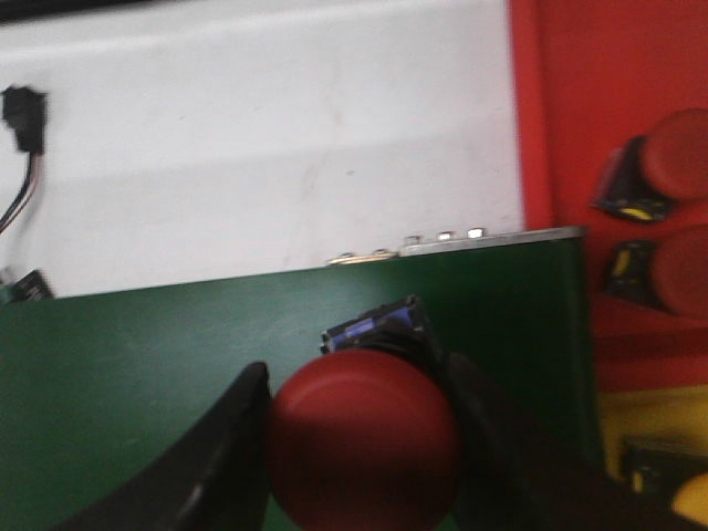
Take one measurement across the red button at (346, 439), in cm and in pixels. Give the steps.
Actual size ≈ 3.2 cm
Endpoints: (268, 439), (460, 439)
Apparent size = 460 − 268 = 192 px
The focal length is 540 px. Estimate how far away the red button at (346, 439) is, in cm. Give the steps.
Depth = focal length × actual size ÷ apparent size = 540 × 3.2 ÷ 192 = 9.0 cm
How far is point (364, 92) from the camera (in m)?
0.322
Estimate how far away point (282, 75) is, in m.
0.329
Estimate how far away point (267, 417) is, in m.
0.095
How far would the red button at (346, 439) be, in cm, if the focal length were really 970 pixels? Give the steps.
Depth = focal length × actual size ÷ apparent size = 970 × 3.2 ÷ 192 = 16.2 cm
